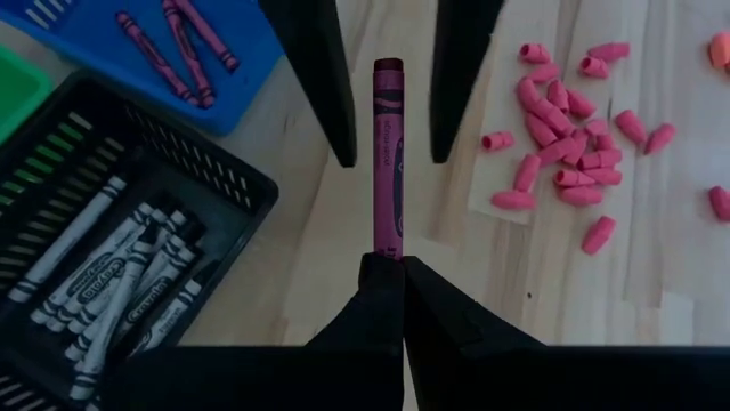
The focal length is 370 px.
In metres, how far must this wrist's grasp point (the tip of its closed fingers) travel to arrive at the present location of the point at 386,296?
0.03

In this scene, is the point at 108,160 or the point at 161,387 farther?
the point at 108,160

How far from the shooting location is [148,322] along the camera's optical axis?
193 millimetres

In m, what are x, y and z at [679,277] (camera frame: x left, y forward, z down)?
(-0.206, 0.242, 0.047)

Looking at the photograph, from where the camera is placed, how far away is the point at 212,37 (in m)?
0.23

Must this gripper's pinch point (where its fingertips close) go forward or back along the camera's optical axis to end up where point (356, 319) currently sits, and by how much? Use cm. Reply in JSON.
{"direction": "back", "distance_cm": 4.1}

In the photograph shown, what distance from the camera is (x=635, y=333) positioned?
230mm

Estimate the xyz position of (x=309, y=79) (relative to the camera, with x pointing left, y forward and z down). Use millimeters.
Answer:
(15, 94, -33)

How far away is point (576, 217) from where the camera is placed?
24.4cm

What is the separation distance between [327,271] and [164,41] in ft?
0.59

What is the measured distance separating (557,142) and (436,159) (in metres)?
0.17

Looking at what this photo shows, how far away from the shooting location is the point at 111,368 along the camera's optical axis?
7.22 inches

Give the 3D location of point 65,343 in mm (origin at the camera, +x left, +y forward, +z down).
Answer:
(155, 187, 69)

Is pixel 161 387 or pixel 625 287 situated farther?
pixel 625 287

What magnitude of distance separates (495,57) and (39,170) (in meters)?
0.28

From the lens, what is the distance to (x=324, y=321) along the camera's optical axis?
21.0 cm

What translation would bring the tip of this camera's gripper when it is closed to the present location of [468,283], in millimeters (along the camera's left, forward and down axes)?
(-50, 115, 28)

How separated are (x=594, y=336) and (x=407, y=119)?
18.0 cm

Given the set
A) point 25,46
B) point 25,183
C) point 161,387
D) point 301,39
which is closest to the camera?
point 161,387

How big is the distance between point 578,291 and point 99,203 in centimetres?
28.7

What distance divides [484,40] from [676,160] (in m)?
0.26

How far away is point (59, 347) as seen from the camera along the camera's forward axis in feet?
0.61

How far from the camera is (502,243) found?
233mm

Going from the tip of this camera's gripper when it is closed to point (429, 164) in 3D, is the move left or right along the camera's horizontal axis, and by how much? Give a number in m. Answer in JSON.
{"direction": "right", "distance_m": 0.029}

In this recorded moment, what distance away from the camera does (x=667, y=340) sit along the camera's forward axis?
23.1 cm

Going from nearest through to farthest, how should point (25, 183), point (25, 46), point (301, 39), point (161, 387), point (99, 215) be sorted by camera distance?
1. point (161, 387)
2. point (301, 39)
3. point (25, 183)
4. point (99, 215)
5. point (25, 46)

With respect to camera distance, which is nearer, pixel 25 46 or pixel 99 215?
pixel 99 215
